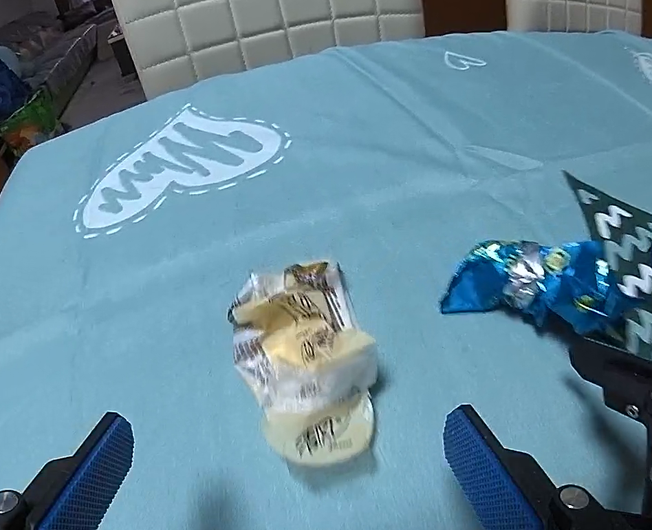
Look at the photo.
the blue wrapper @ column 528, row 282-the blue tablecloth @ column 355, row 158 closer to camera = blue wrapper
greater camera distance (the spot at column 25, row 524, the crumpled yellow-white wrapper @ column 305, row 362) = crumpled yellow-white wrapper @ column 305, row 362
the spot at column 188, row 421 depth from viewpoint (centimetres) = 16.1
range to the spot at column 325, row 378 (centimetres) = 14.4
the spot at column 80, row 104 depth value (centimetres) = 260.6
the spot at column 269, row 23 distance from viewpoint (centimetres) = 48.1
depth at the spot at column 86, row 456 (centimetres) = 7.9
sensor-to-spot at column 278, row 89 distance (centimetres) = 36.4
